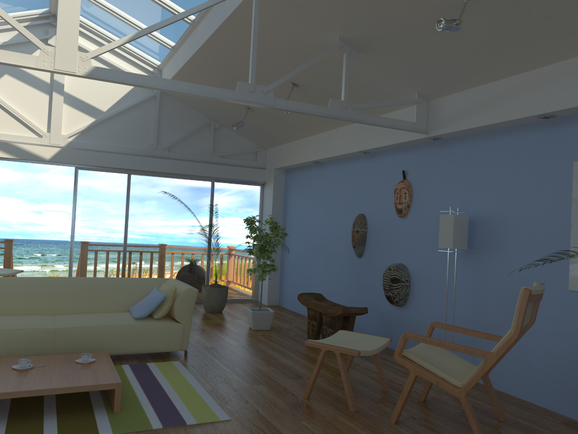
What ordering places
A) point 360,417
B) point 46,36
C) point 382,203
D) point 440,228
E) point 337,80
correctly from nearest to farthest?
1. point 360,417
2. point 440,228
3. point 337,80
4. point 382,203
5. point 46,36

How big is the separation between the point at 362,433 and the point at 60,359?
2228mm

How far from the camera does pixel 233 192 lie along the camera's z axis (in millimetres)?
8206

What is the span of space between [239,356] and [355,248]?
2027 millimetres

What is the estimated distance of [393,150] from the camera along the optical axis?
562 centimetres

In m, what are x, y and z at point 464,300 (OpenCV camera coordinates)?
(1.60, 0.76, 4.56)

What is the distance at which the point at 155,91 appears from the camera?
24.9 feet

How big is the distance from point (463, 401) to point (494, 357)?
341mm

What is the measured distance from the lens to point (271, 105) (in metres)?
4.10

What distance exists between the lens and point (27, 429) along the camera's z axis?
290cm

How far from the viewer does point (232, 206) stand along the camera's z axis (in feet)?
26.9

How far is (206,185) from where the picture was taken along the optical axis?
796 centimetres

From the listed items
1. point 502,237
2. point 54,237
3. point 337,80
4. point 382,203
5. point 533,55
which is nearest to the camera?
point 533,55

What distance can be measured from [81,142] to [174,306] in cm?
369

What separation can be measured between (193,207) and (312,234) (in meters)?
2.00

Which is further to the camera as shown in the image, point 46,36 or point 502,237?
point 46,36

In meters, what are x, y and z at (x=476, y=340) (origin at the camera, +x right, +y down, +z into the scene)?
(1.65, 1.09, 4.41)

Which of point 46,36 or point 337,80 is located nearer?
point 337,80

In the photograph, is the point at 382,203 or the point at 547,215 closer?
the point at 547,215

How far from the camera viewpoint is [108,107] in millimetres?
7335

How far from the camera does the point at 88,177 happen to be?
7.19m

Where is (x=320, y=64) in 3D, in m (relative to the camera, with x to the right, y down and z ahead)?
(0.32, -1.52, 4.98)

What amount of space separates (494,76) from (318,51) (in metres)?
1.61
